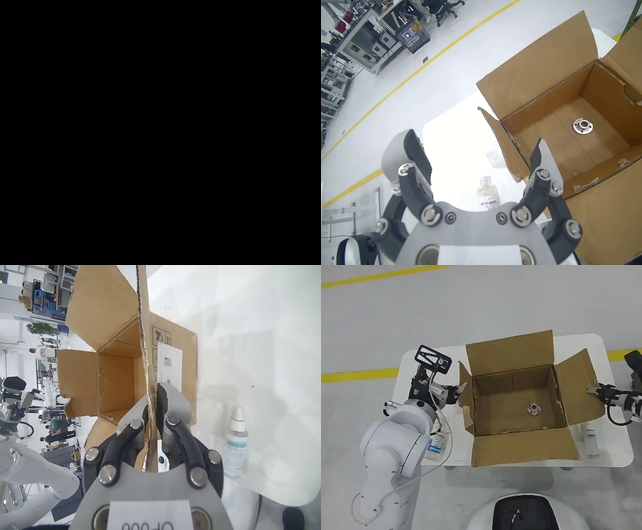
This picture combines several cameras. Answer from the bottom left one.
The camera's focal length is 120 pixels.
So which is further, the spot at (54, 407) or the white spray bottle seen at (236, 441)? spot at (54, 407)
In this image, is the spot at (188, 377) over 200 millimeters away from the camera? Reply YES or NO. YES
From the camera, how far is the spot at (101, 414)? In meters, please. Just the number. 0.453
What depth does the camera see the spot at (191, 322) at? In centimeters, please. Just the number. 31.1
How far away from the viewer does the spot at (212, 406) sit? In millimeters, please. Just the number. 285
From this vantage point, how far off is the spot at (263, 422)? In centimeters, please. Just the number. 21.3
